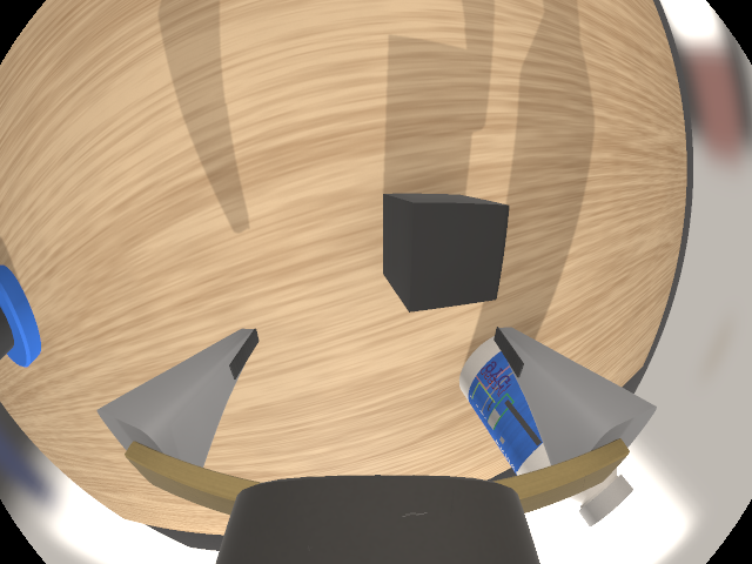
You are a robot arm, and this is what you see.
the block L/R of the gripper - right
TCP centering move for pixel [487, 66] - right by 59 millimetres and up by 129 millimetres
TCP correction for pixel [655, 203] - right by 310 millimetres and up by 76 millimetres
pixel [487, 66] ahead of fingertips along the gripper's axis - 47 millimetres
